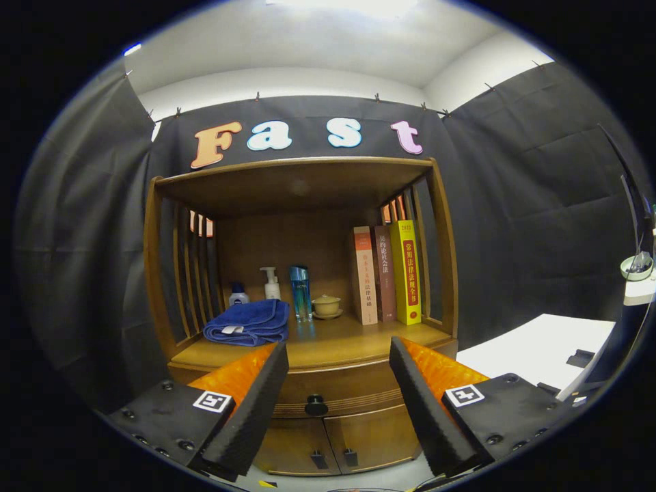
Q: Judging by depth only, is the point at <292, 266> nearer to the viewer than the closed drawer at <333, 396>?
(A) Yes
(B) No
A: B
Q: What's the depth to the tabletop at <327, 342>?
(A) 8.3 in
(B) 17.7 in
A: B
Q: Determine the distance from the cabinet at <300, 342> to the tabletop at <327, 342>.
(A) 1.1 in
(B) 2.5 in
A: B
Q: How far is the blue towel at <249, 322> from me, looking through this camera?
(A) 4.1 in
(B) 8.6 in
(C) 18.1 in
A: C
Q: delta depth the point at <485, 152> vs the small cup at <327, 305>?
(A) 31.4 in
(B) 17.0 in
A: B
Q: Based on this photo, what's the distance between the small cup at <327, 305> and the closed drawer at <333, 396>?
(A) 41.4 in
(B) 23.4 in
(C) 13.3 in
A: C
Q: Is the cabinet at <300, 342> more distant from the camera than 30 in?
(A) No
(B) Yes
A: A
